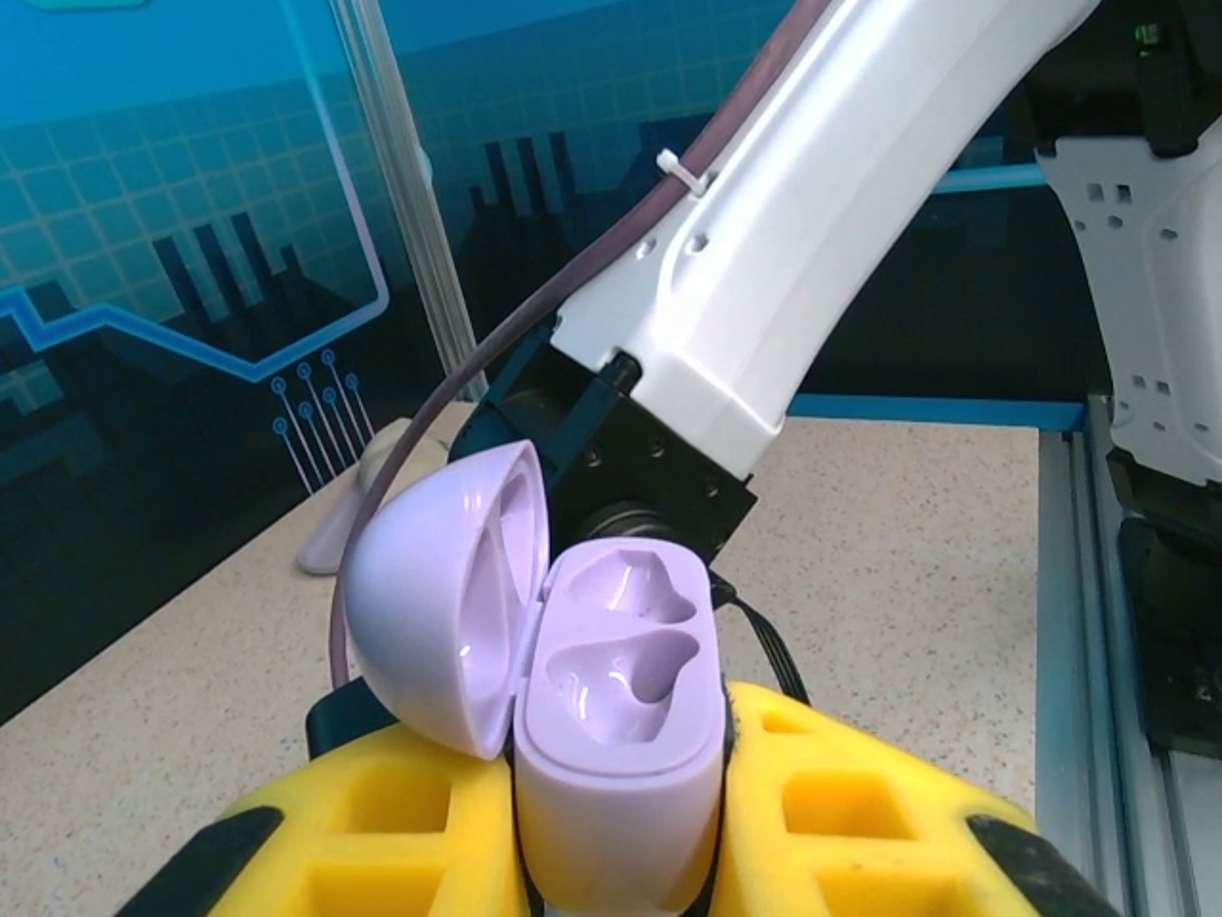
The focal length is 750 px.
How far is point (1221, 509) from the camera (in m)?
0.35
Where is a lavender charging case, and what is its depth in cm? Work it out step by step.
Pixel: (592, 648)
Endpoints: (418, 484), (713, 839)
Size in pixels = sqrt((713 - 418)**2 + (839 - 484)**2) = 462 px
Actual size ~ 4.3 cm
Distance = focal length * actual size / size in pixels = 750 * 4.3 / 462 = 7.0 cm
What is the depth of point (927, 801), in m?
0.06
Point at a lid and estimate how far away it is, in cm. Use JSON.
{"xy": [447, 568], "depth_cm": 6.5}
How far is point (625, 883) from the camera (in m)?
0.07
